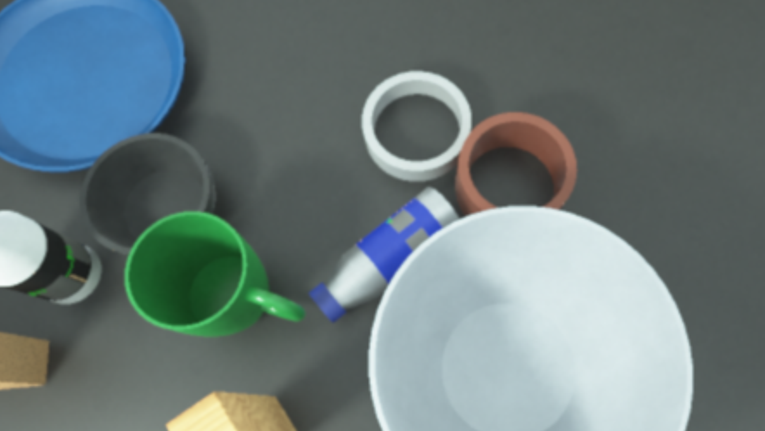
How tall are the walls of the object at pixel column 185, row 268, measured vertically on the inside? 3 inches
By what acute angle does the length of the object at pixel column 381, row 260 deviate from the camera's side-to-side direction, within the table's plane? 39°
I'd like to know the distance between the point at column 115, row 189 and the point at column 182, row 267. 4 inches
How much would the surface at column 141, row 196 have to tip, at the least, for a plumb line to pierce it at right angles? 1°
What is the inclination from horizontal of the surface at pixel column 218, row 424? 1°
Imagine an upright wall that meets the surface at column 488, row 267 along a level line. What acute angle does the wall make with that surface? 31°
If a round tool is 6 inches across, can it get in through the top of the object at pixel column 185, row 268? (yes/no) No
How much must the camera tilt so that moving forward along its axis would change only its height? 18°
